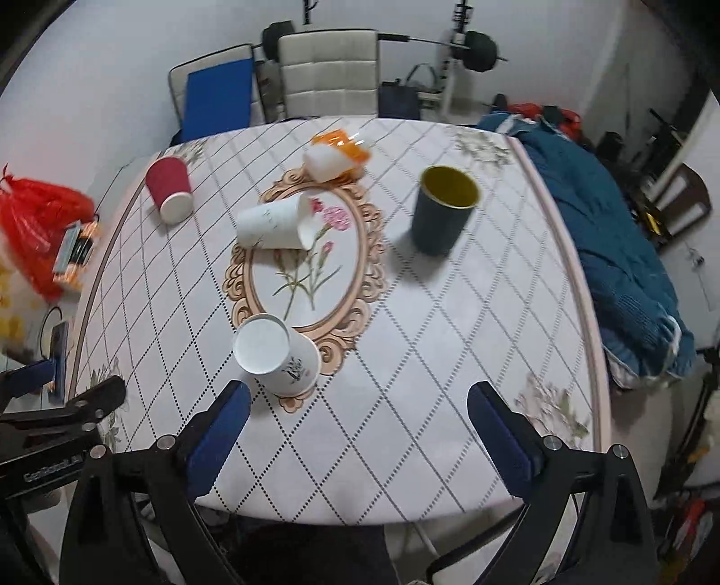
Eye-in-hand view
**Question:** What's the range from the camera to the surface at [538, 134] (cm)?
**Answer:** 108.3cm or so.

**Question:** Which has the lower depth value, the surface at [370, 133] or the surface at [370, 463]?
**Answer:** The surface at [370, 463] is closer to the camera.

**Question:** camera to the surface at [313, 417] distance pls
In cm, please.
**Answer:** I'd estimate 29.0cm.

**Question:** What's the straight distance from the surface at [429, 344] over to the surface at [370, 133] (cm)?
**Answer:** ~43.5cm

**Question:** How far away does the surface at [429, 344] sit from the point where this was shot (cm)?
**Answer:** Somewhere near 32.3cm.

